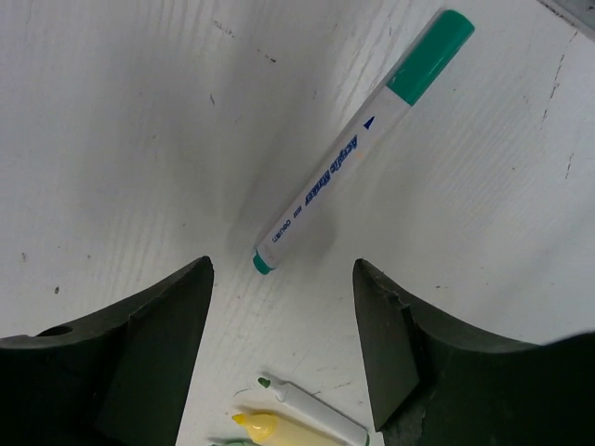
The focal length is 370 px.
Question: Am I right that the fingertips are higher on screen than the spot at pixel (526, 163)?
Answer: No.

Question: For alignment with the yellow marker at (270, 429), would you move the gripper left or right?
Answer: left

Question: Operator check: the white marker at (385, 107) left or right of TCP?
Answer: Pretty sure it's right.

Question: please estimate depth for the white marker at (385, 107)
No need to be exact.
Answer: Roughly 14 cm from the viewpoint.

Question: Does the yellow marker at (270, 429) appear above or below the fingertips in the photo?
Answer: The yellow marker at (270, 429) appears below the fingertips in the photo.

